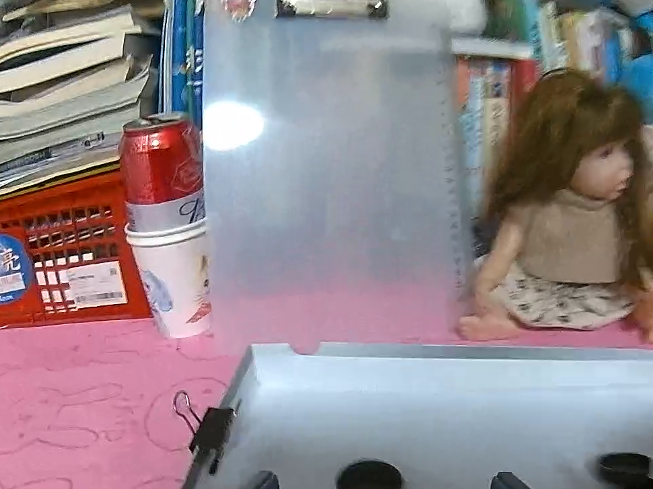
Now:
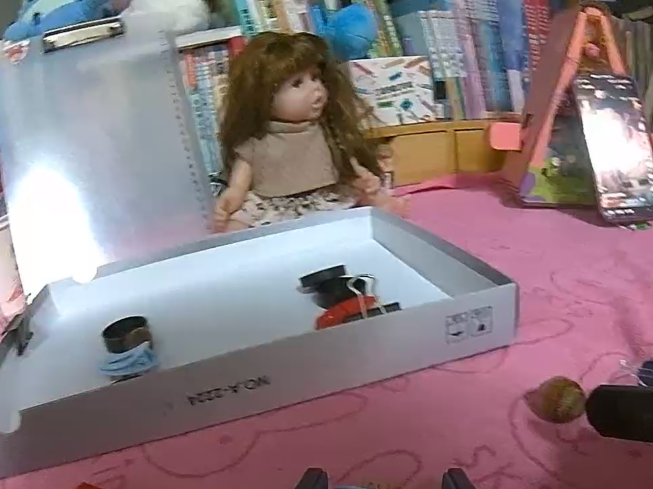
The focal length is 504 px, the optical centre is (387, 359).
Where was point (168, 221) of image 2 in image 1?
[411, 278]
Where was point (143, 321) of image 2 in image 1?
[396, 482]
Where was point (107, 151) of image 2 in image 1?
[347, 166]
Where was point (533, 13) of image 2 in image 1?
out of view
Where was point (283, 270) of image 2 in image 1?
[562, 420]
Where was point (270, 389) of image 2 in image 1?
out of view
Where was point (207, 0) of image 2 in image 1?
out of view
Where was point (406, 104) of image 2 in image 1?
out of view
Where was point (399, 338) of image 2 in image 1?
out of view
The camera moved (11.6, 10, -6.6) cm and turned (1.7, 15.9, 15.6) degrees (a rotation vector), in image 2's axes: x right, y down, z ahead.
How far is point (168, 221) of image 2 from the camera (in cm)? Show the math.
In image 1: (411, 278)
Lens distortion: too large to triangulate
Depth ≈ 47.5 cm
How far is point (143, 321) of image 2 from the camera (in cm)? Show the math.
In image 1: (396, 482)
Lens distortion: too large to triangulate
Depth ≈ 30.7 cm
